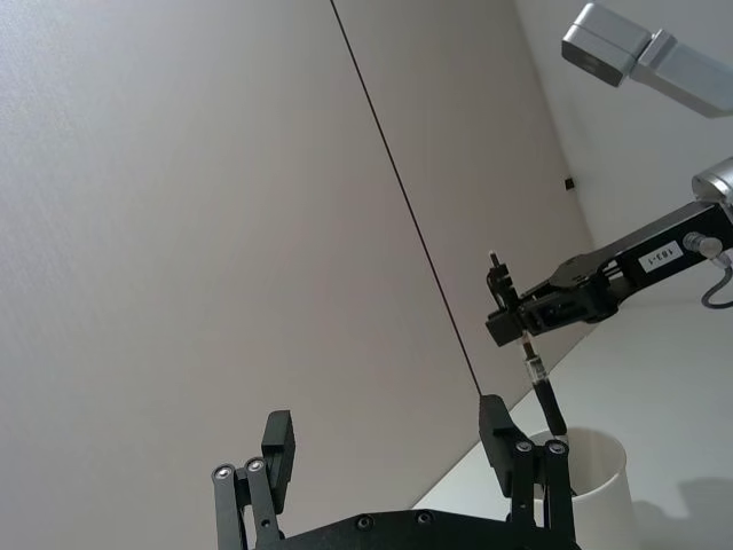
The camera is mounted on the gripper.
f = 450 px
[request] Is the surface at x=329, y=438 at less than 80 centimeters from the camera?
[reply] Yes
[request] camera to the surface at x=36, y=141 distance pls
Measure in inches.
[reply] Close to 14.0 inches.
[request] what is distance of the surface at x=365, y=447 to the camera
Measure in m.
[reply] 0.493 meters, roughly.
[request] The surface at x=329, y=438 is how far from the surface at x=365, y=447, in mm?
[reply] Roughly 49 millimeters in a straight line.
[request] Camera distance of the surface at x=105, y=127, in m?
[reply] That's 0.385 meters.
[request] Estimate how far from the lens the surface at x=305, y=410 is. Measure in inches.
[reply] Depth: 18.0 inches.
